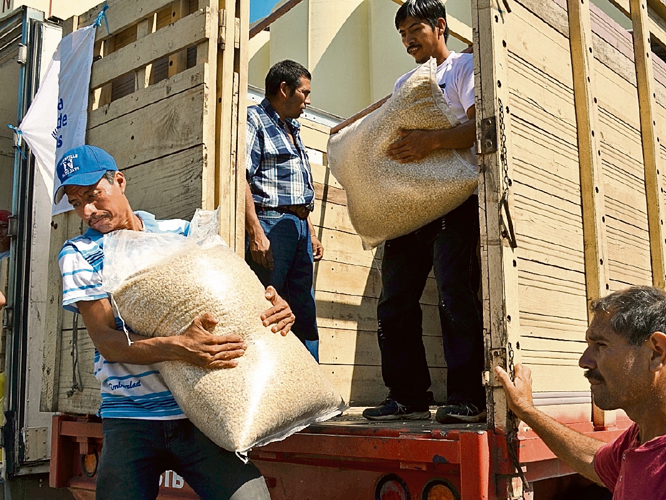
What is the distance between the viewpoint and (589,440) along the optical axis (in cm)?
206

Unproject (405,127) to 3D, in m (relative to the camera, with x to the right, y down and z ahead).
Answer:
(0.27, -0.45, 2.69)

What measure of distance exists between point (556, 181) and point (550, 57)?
18.4 inches

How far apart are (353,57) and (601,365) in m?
7.03

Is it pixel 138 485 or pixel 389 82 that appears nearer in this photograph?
pixel 138 485

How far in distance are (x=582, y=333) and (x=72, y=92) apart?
8.06 feet

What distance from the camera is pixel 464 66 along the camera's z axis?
2.72 metres

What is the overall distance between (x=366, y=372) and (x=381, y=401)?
7.4 inches

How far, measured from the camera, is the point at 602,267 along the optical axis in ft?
8.42

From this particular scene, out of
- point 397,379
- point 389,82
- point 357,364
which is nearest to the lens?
point 397,379

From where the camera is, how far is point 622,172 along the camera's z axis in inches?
115

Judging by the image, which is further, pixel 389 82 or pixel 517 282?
pixel 389 82

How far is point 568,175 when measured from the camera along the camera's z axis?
8.44ft

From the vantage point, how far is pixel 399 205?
107 inches

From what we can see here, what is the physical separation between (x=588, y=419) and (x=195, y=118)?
1.76 metres

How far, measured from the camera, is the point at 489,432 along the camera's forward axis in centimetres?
205

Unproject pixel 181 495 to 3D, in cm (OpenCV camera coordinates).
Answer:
(-56, 90, 266)

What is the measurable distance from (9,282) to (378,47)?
5.23 meters

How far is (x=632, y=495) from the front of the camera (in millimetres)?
1656

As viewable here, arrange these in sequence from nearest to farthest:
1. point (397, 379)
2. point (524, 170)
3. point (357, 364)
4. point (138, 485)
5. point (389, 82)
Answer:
1. point (138, 485)
2. point (524, 170)
3. point (397, 379)
4. point (357, 364)
5. point (389, 82)

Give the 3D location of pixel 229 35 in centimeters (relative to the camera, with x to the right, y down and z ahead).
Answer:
(-40, -84, 283)

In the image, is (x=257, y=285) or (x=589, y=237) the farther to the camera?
(x=589, y=237)

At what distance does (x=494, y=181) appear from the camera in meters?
2.24
